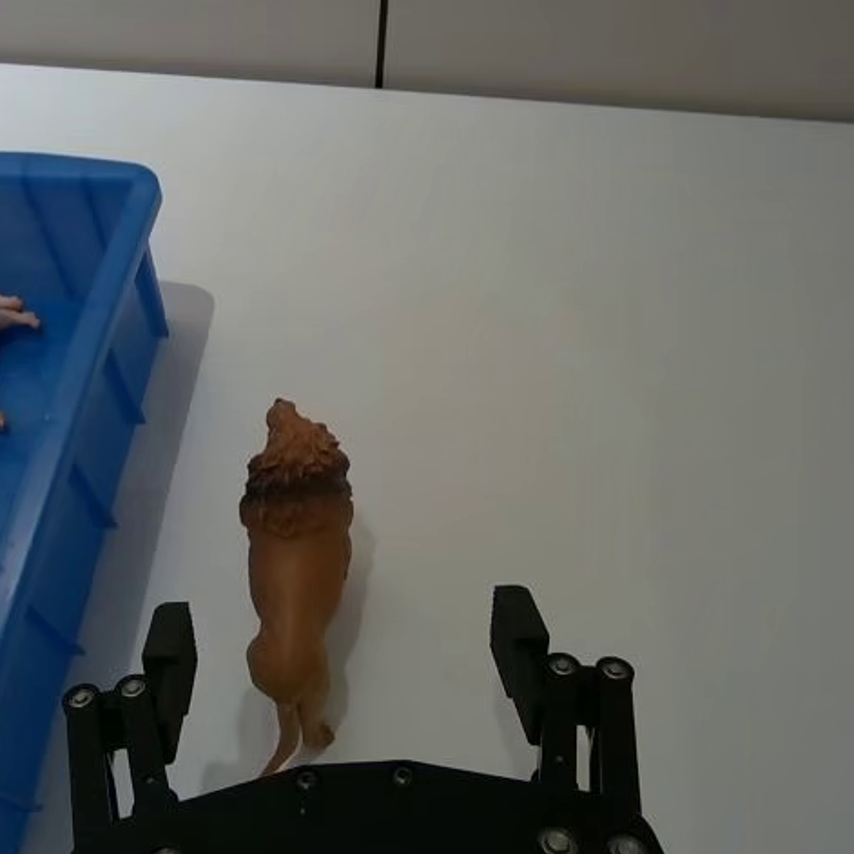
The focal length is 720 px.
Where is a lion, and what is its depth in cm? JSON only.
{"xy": [292, 564], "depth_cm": 20.2}
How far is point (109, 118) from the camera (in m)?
0.406
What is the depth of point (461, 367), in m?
0.305
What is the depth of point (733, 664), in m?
0.235
